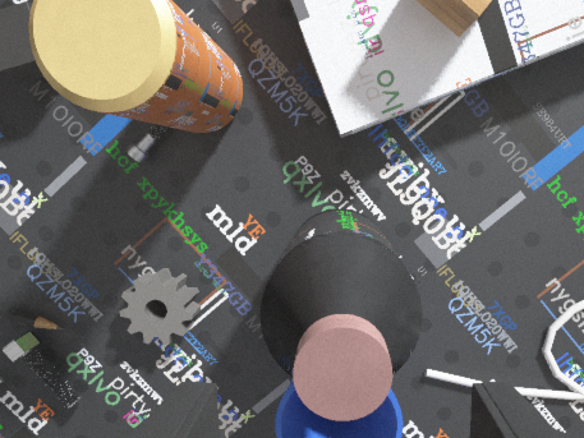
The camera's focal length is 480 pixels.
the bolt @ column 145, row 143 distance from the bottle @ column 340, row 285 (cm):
19.0
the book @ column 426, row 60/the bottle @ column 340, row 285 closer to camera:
bottle
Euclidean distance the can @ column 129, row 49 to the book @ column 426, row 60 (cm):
16.2
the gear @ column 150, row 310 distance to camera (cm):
32.0
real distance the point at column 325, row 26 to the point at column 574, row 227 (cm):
20.2
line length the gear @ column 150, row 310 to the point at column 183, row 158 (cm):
10.1
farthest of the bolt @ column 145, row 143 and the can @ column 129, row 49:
bolt
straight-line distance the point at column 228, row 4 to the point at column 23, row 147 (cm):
15.9
